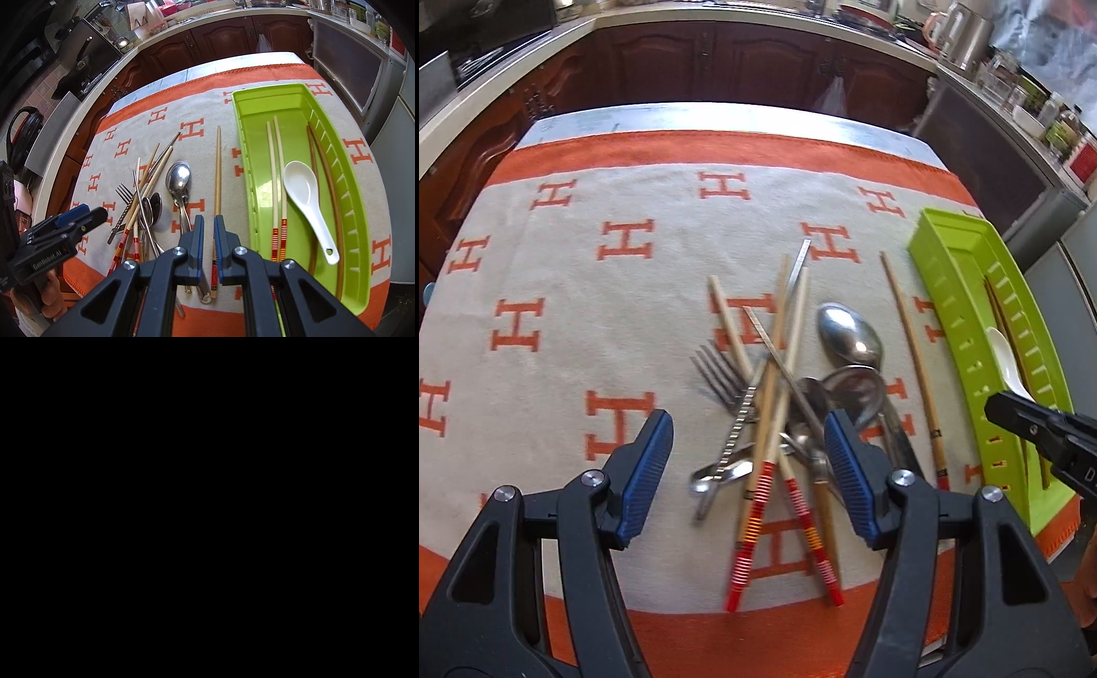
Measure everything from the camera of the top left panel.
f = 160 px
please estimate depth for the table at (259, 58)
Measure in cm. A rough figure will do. 32 cm
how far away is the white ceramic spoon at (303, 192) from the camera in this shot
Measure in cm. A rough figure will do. 16 cm
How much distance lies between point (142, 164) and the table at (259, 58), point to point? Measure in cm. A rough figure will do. 40 cm
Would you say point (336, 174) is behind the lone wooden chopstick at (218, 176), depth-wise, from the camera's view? no
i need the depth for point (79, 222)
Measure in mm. 118 mm
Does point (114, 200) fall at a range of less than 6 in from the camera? no
